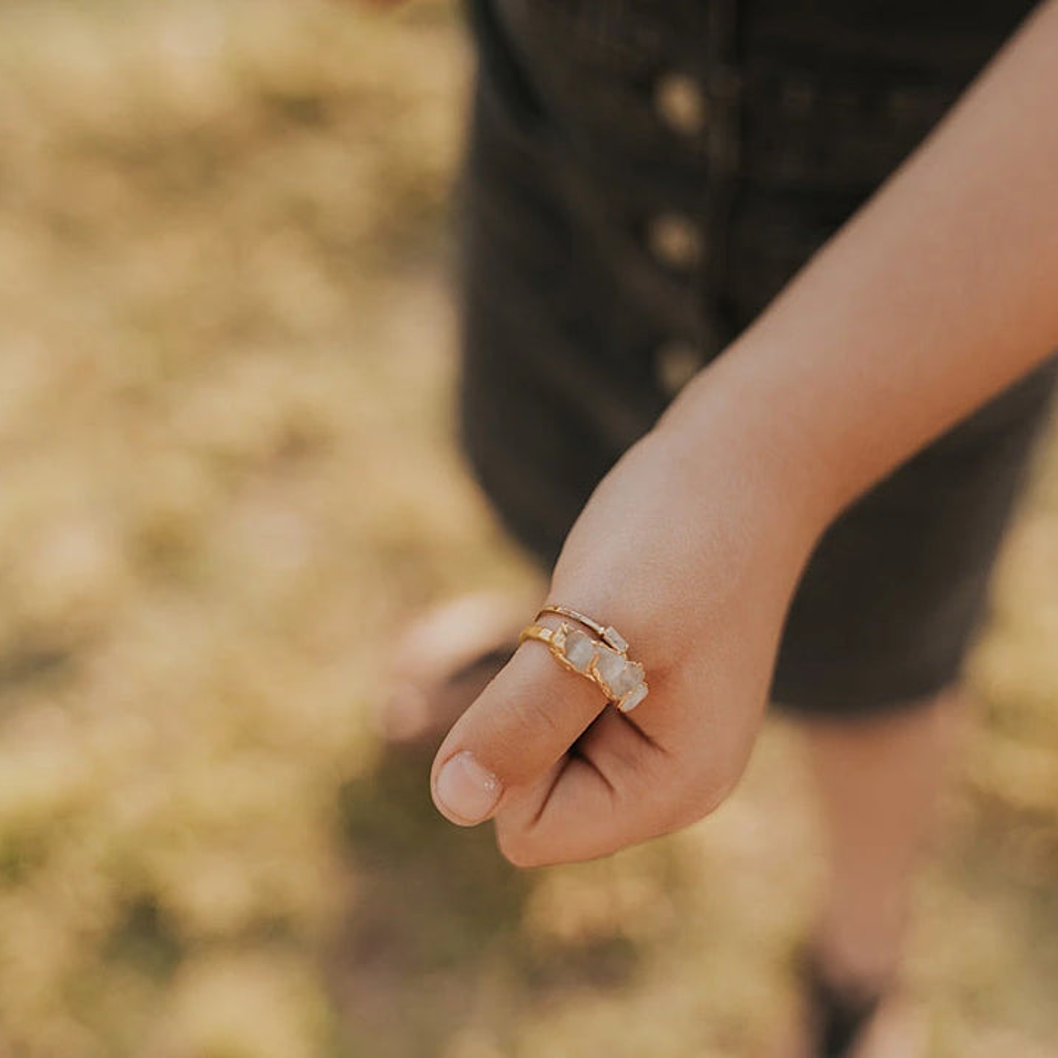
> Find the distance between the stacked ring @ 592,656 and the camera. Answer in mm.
The depth is 337 millimetres.
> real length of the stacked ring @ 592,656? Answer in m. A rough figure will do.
0.02 metres, roughly.
